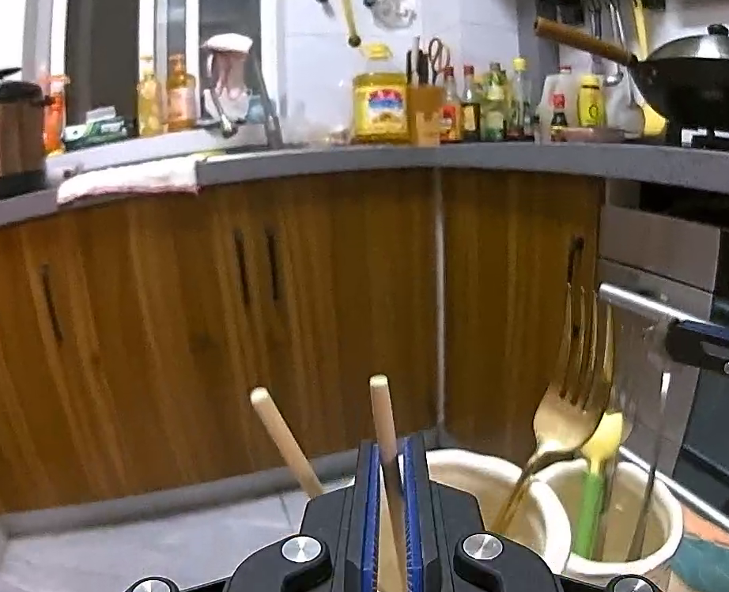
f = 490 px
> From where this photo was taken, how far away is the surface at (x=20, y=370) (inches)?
32.2 in
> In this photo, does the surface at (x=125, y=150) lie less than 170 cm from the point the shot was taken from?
yes
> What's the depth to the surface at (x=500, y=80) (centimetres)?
125.4 cm
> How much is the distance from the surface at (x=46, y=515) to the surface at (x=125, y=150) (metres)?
1.012 m
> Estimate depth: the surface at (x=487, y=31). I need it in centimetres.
129.2 cm
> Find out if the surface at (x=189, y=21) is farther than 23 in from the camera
yes
